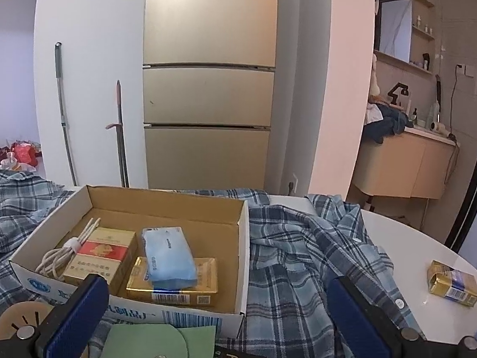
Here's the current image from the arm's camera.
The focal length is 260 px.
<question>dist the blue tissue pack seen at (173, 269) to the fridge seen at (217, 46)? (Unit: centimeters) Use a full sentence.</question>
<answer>The segment joining the blue tissue pack seen at (173, 269) and the fridge seen at (217, 46) has a length of 92.0 centimetres.</answer>
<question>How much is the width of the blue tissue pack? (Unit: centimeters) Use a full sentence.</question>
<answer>Edge to edge, the blue tissue pack spans 4.0 centimetres.</answer>
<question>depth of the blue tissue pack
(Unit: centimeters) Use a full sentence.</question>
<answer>The blue tissue pack is at a depth of 21.4 centimetres.</answer>
